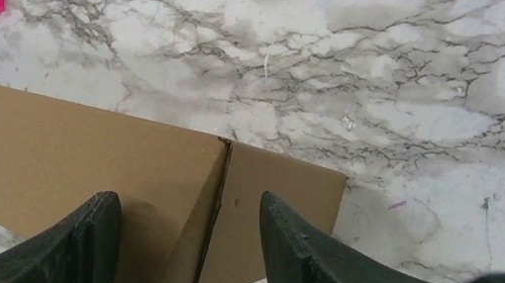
Measured along the approach axis, the fingertips are short of the cardboard at (x=17, y=150) by 42 mm.
The sideways correction needed to align the end effector with the cardboard at (x=17, y=150) is 80 mm to the left.
